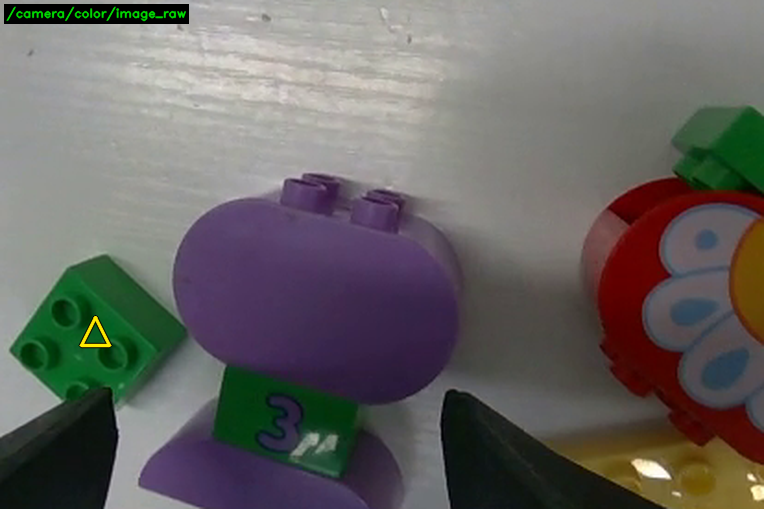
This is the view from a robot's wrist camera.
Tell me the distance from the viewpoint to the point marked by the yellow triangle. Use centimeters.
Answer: 18.3 cm
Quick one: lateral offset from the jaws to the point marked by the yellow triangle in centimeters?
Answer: left: 4.7 cm
